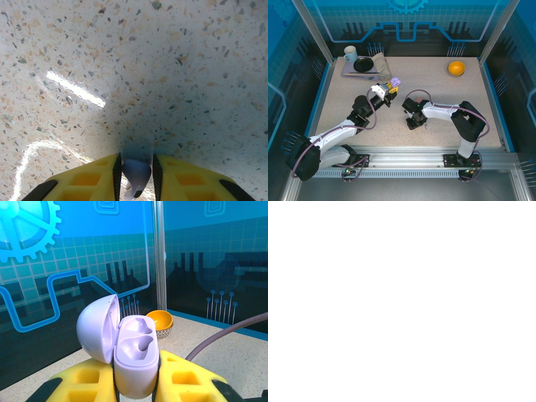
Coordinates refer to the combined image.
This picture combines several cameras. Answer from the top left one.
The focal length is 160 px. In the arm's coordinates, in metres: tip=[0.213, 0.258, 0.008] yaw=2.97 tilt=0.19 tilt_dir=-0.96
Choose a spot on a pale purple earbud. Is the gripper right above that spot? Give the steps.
Pale purple earbud: at (136, 173)
Going straight down, the gripper lands at: (136, 162)
Gap right in the picture: about 0.000 m
Gap up in the picture: about -0.002 m
Picture right, in the arm's axes = (cos(yaw), sin(yaw)) = (cos(2.97), sin(2.97)) = (-0.985, 0.171)
Picture up, in the arm's axes = (-sin(yaw), cos(yaw)) = (-0.171, -0.985)
Move = gap right * picture right + gap up * picture up = 0.000 * (-0.985, 0.171) + (-0.002) * (-0.171, -0.985) = (0.000, 0.002) m
Target = tip + move = (0.213, 0.258) + (0.000, 0.002) = (0.213, 0.260) m
Distance to move = sqrt(0.000^2 + 0.002^2) = 0.002 m
Lined up (within 0.02 m)? 0.002 < 0.02, so yes
